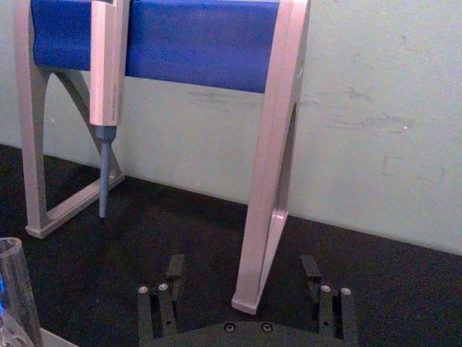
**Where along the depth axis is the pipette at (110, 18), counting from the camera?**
~233 millimetres

